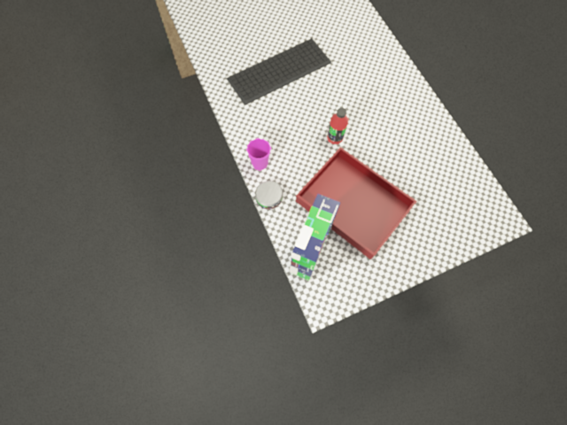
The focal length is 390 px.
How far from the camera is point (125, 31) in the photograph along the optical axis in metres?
2.461

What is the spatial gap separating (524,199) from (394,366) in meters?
1.134

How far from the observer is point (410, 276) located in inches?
43.81

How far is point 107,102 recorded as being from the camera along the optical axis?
2.259 meters

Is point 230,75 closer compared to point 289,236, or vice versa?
point 289,236

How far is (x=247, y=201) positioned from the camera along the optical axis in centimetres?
203.8

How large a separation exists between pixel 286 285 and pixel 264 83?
0.967 m

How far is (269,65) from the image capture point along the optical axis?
1368 millimetres

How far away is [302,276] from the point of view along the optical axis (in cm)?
109.1

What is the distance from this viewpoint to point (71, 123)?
2.202 metres

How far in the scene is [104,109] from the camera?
88.21 inches

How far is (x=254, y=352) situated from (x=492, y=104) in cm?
194.4

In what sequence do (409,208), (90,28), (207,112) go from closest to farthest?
(409,208), (207,112), (90,28)

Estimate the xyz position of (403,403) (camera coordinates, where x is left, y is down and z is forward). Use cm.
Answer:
(-52.5, 83.5, 169.3)

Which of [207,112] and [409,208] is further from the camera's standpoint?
[207,112]

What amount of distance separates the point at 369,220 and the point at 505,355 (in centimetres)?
115.2

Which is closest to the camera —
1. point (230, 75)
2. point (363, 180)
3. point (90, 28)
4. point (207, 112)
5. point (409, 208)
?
point (409, 208)

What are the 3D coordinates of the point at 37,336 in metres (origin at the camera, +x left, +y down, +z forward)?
(1.128, 0.567, 1.777)

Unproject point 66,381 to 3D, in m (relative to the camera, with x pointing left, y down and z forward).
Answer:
(0.960, 0.745, 1.709)

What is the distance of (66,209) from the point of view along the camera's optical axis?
79.08 inches

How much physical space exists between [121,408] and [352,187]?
4.524 ft

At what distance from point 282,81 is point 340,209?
50.8 centimetres
